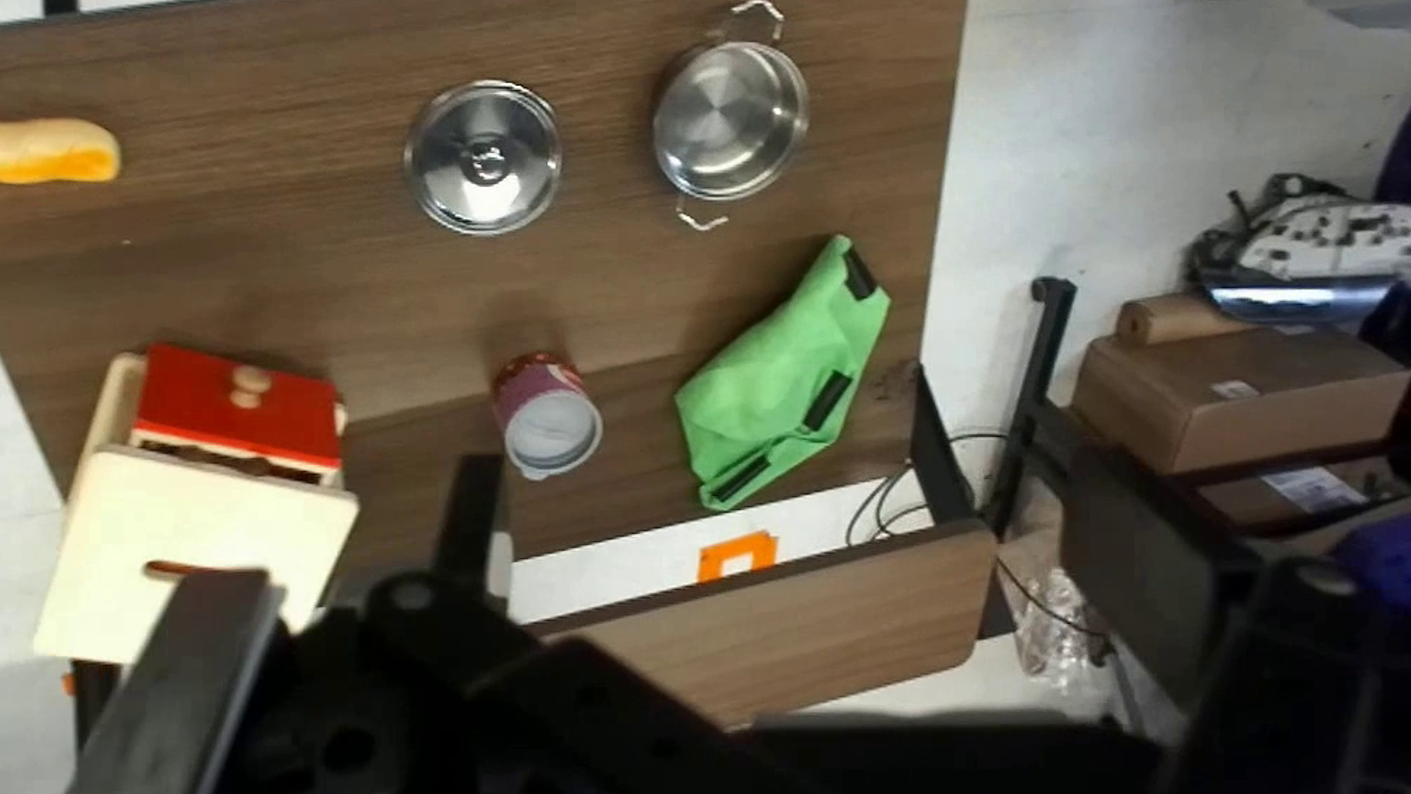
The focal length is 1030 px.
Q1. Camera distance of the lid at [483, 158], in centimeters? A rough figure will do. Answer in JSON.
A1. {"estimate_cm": 64}

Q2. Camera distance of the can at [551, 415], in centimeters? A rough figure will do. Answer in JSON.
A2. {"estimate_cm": 71}

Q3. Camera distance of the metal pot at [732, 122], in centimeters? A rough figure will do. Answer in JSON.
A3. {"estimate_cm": 66}

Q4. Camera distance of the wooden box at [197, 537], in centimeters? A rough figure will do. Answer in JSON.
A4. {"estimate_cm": 61}

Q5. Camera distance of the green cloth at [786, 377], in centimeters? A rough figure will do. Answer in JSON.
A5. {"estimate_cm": 76}

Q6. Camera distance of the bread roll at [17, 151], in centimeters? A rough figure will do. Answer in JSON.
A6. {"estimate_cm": 57}

